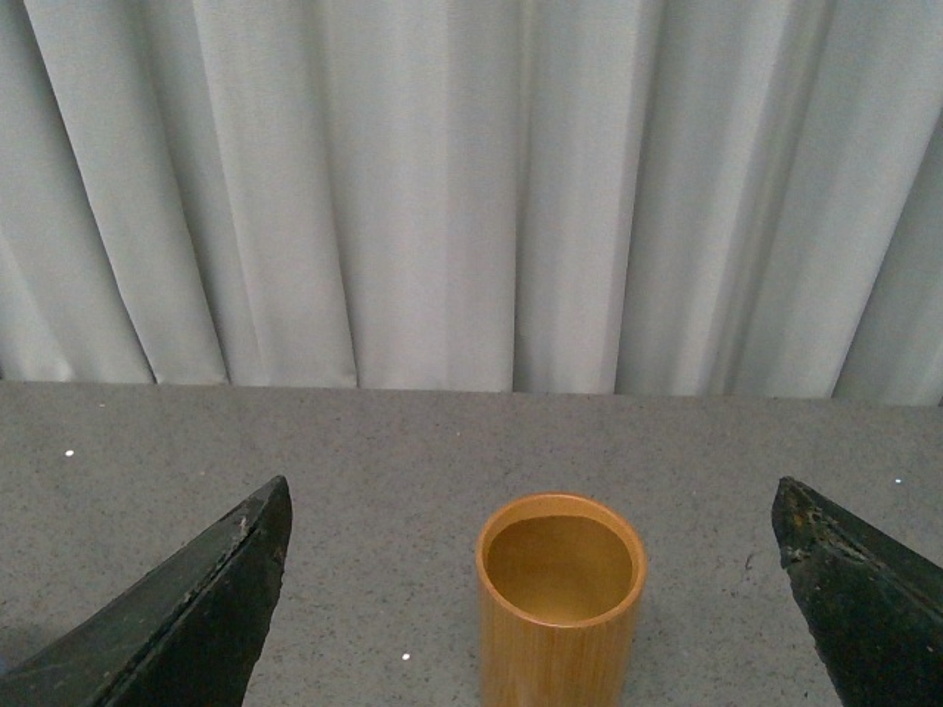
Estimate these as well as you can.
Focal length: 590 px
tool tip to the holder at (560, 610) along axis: 5.7 inches.
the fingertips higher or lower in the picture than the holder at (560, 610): Higher.
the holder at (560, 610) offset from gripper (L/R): 1.7 inches to the right.
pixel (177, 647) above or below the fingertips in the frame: Below.
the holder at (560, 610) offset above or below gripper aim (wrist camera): 8.9 inches down.
